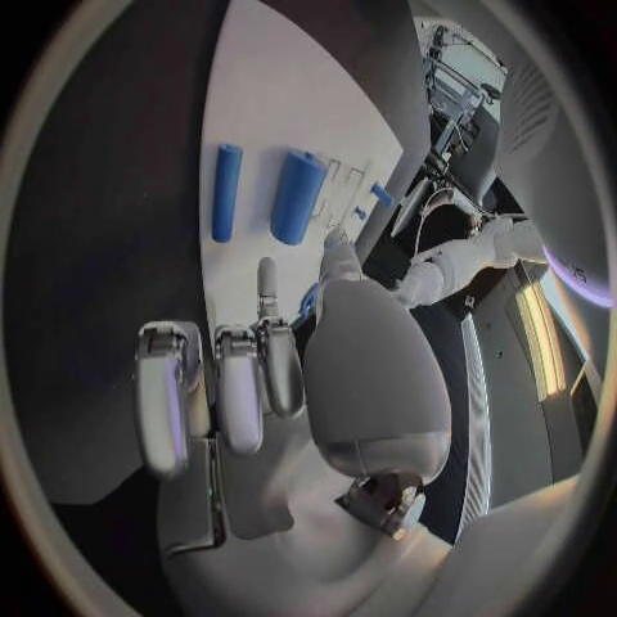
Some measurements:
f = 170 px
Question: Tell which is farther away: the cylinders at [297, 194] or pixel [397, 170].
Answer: It's pixel [397, 170].

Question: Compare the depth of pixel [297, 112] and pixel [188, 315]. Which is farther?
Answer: My answer is pixel [188, 315].

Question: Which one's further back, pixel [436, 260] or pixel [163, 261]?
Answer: Pixel [436, 260] is farther.

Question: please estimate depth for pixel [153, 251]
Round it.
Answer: It's about 0.08 m away.

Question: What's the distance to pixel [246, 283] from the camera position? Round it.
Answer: Somewhere near 0.19 m.

